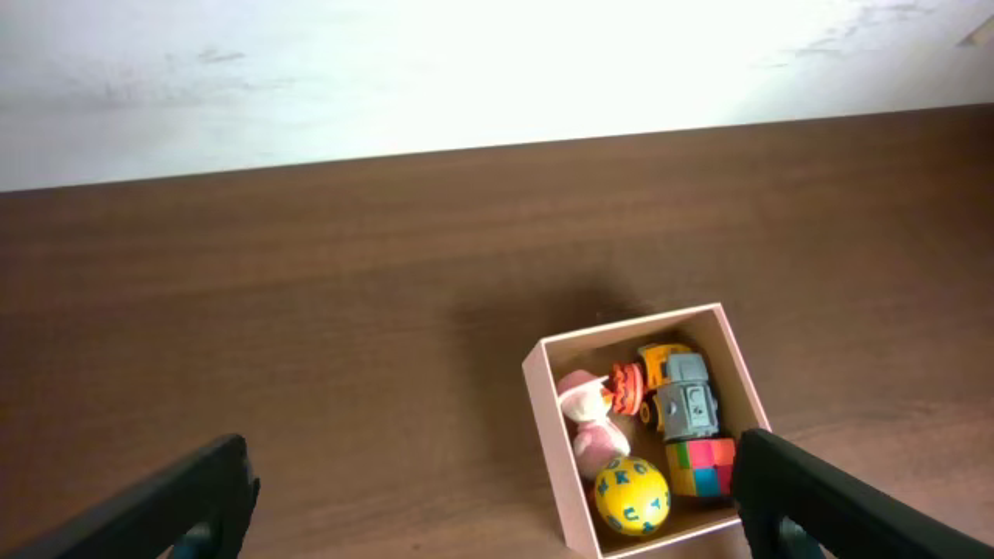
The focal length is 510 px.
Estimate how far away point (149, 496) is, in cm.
6.9
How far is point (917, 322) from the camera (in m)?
0.630
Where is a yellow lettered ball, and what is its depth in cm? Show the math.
Position in the image: (629, 483)
Endpoints: (595, 496), (668, 496)
Apparent size = 668 - 595 = 73 px
Real size ~ 6.2 cm
Depth = focal length * real size / apparent size = 510 * 6.2 / 73 = 43.3 cm
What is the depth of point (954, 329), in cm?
63.2
